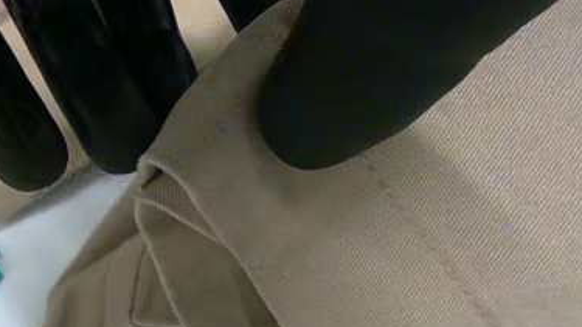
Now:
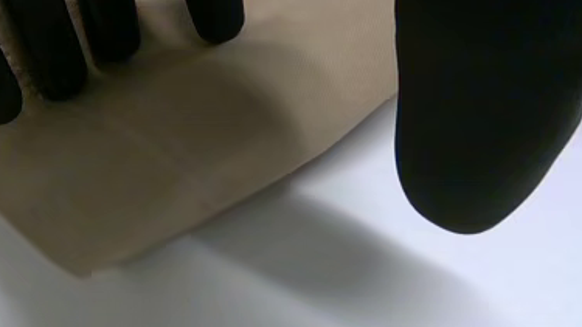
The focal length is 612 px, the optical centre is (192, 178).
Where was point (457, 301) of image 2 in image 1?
out of view
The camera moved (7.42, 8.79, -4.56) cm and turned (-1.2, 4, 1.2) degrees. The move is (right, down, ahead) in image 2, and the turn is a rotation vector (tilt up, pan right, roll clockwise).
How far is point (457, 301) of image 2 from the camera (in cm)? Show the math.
Match in image 1: out of view, so can't triangulate
Depth ≈ 15.1 cm
